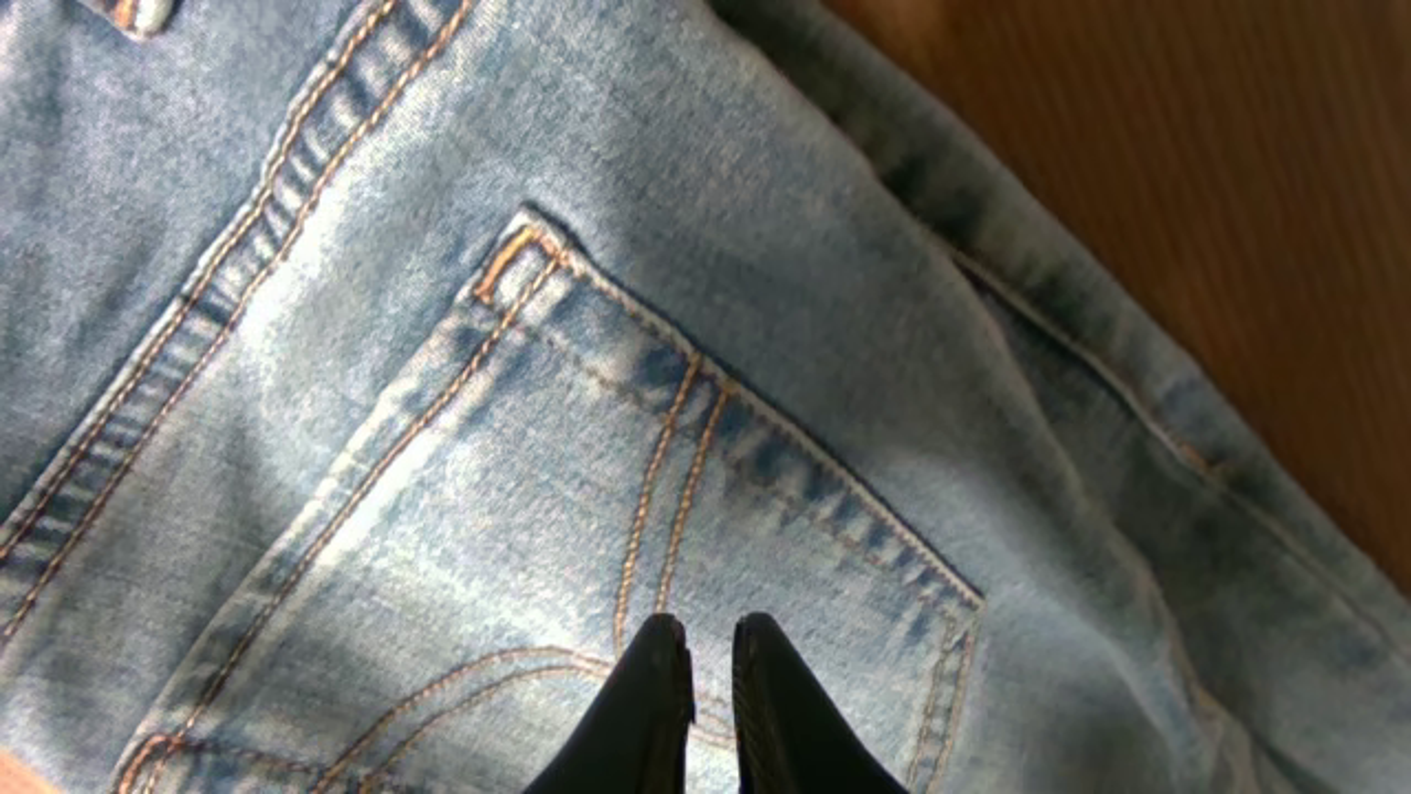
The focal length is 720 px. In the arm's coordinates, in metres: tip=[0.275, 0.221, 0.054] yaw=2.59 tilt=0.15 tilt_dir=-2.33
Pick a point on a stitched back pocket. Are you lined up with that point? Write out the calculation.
Stitched back pocket: pixel (569, 488)
Going straight down, the gripper lands at: (701, 541)
Error right in the picture ≈ -0.022 m
Error up in the picture ≈ 0.010 m
Picture right, in the arm's axes = (cos(yaw), sin(yaw)) = (cos(2.59), sin(2.59)) = (-0.852, 0.524)
Picture up, in the arm's axes = (-sin(yaw), cos(yaw)) = (-0.524, -0.852)
Move = error right × picture right + error up × picture up = -0.022 × (-0.852, 0.524) + 0.010 × (-0.524, -0.852) = (0.014, -0.020) m
Goal = tip + move = (0.275, 0.221) + (0.014, -0.020) = (0.289, 0.201) m
Distance to move = √(0.014² + (-0.020)²) = 0.024 m
Lined up (within 0.02 m)? 0.024 ≥ 0.02, so no
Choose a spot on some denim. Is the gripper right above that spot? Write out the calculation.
Denim: pixel (556, 323)
Going straight down, the gripper lands at: (701, 541)
Error right in the picture ≈ -0.021 m
Error up in the picture ≈ 0.040 m
Picture right, in the arm's axes = (cos(yaw), sin(yaw)) = (cos(2.59), sin(2.59)) = (-0.852, 0.524)
Picture up, in the arm's axes = (-sin(yaw), cos(yaw)) = (-0.524, -0.852)
Move = error right × picture right + error up × picture up = -0.021 × (-0.852, 0.524) + 0.040 × (-0.524, -0.852) = (-0.003, -0.045) m
Goal = tip + move = (0.275, 0.221) + (-0.003, -0.045) = (0.272, 0.176) m
Distance to move = √((-0.003)² + (-0.045)²) = 0.045 m
Lined up (within 0.02 m)? 0.045 ≥ 0.02, so no
